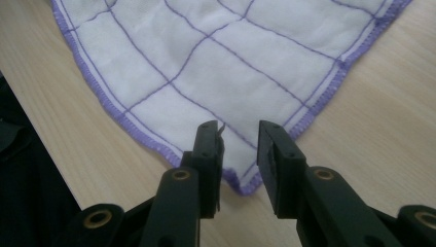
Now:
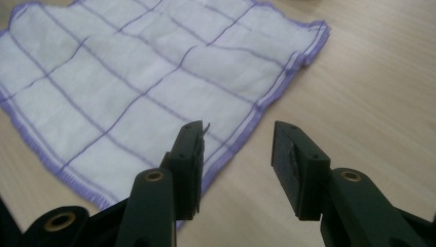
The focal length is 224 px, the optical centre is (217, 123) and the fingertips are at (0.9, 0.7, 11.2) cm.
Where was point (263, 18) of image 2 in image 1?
out of view
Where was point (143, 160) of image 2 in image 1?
[213, 114]
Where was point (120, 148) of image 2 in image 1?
[187, 99]
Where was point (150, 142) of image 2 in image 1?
[221, 95]
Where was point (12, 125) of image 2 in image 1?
[74, 60]
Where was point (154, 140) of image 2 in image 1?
[225, 93]
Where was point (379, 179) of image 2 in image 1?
out of view
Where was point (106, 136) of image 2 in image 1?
[171, 85]
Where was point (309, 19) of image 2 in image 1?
out of view
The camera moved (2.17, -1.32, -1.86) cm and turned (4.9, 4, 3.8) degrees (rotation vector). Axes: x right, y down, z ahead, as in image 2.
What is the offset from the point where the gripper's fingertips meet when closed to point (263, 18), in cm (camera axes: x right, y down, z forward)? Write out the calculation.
Same point in image 1: out of view, so can't triangulate
Depth ≈ 24.3 cm
Right of the camera = (x − centre x) × depth / focal length = (263 − 217) × 24.3 / 224 = 5.0 cm
Down from the camera = (y − centre y) × depth / focal length = (18 − 123) × 24.3 / 224 = -11.4 cm
From the fingertips = (right, down, depth) − fingertips = (5.0, -11.4, 24.3) − (0.9, 0.7, 11.2) = (4.1, -12.1, 13.1) cm
Between the fingers? no
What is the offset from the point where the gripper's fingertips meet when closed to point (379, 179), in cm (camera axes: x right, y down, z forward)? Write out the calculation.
Same point in image 1: out of view, so can't triangulate
Depth ≈ 15.5 cm
Right of the camera = (x − centre x) × depth / focal length = (379 − 217) × 15.5 / 224 = 11.2 cm
Down from the camera = (y − centre y) × depth / focal length = (179 − 123) × 15.5 / 224 = 3.9 cm
From the fingertips = (right, down, depth) − fingertips = (11.2, 3.9, 15.5) − (0.9, 0.7, 11.2) = (10.3, 3.2, 4.3) cm
Between the fingers? no
